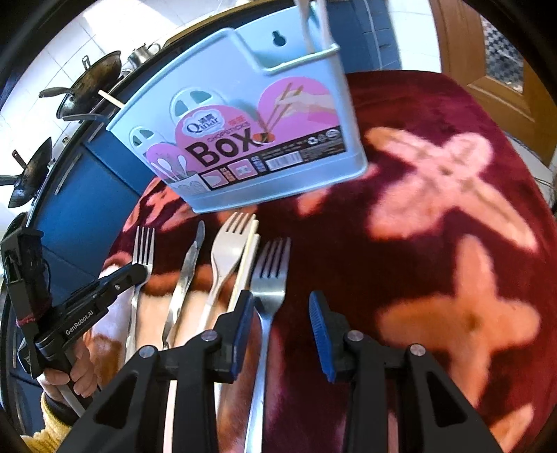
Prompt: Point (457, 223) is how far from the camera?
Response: 0.104 m

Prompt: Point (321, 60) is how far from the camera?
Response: 0.086 m

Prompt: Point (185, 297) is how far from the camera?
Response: 0.160 m

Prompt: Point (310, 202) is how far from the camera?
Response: 0.161 m

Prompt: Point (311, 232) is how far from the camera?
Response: 0.146 m

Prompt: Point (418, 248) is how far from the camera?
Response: 0.109 m

